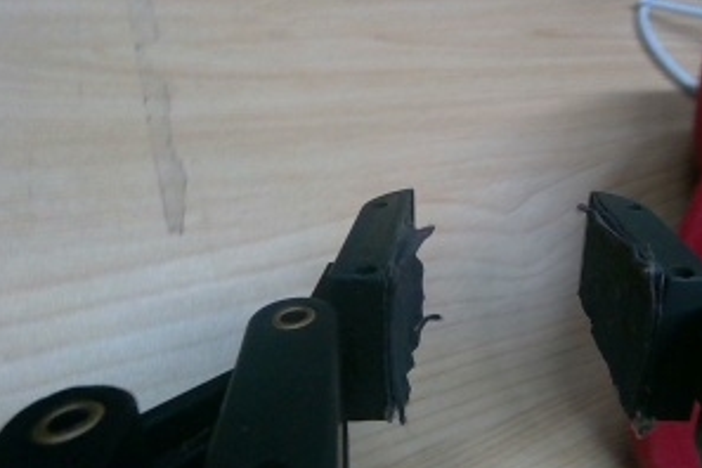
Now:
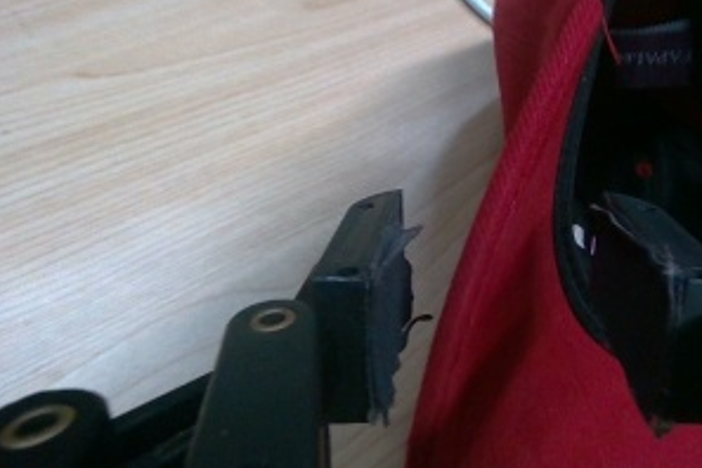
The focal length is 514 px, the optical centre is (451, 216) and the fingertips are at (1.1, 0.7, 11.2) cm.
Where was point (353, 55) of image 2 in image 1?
[566, 73]
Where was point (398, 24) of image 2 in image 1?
[601, 61]
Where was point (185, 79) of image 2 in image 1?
[446, 58]
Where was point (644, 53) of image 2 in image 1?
out of view
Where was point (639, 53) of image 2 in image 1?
out of view
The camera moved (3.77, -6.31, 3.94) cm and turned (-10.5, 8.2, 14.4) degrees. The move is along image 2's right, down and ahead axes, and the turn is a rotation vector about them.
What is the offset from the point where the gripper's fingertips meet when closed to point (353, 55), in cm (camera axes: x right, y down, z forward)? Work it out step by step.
In image 1: (566, 73)
Lens distortion: small
Without the rotation = (566, 73) rotated by (10.5, -8.2, -14.4) degrees = (444, -48)
Shift in y = -48 − 55 = -103 px
Pixels from centre = -48 − 216 = -264 px
Depth = (focal length × move down − pixels from centre × move ahead) / shift = (514 × (-6.31) − (-264) × 3.94) / (-103) = (-3243.34 − (-1040.16)) / (-103) = -2203.18 / (-103) = 21.4 cm
Right of the camera = (x − centre x) × depth / focal length = (353 − 451) × 21.4 / 514 = -4.1 cm
Down from the camera = (y − centre y) × depth / focal length = (55 − 216) × 21.4 / 514 = -6.7 cm
Offset = (right, down, depth) − fingertips = (-4.1, -6.7, 21.4) − (1.1, 0.7, 11.2) = (-5.2, -7.4, 10.2) cm
Between the fingers? no
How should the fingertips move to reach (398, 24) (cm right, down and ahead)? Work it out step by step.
In image 1: (601, 61)
Lens distortion: small
Without the rotation = (601, 61) rotated by (10.5, -8.2, -14.4) degrees = (476, -69)
Shift in y = -69 − 24 = -93 px
Pixels from centre = -69 − 216 = -285 px
Depth = (focal length × move down − pixels from centre × move ahead) / shift = (514 × (-6.31) − (-285) × 3.94) / (-93) = (-3243.34 − (-1122.9)) / (-93) = -2120.44 / (-93) = 22.8 cm
Right of the camera = (x − centre x) × depth / focal length = (398 − 451) × 22.8 / 514 = -2.4 cm
Down from the camera = (y − centre y) × depth / focal length = (24 − 216) × 22.8 / 514 = -8.5 cm
Offset = (right, down, depth) − fingertips = (-2.4, -8.5, 22.8) − (1.1, 0.7, 11.2) = (-3.5, -9.2, 11.6) cm
Between the fingers? no
